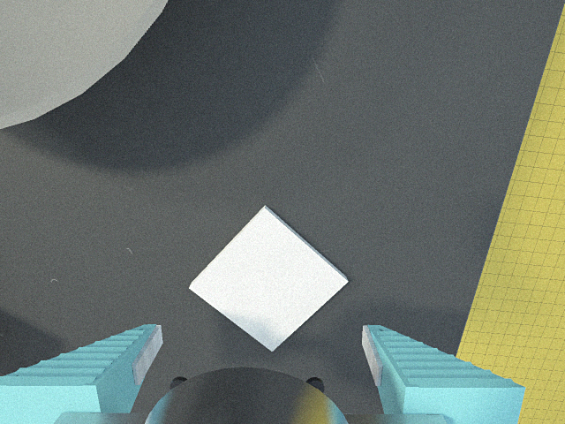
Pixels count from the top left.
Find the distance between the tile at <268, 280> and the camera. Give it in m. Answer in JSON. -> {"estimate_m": 0.16}
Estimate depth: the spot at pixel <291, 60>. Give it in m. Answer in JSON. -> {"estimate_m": 0.14}
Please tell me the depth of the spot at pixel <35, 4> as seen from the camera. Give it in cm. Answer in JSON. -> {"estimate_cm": 13}
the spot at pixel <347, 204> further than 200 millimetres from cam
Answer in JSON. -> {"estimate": false}
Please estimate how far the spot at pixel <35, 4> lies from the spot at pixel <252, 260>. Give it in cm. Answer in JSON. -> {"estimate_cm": 13}
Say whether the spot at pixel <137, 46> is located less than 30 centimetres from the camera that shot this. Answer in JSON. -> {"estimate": true}
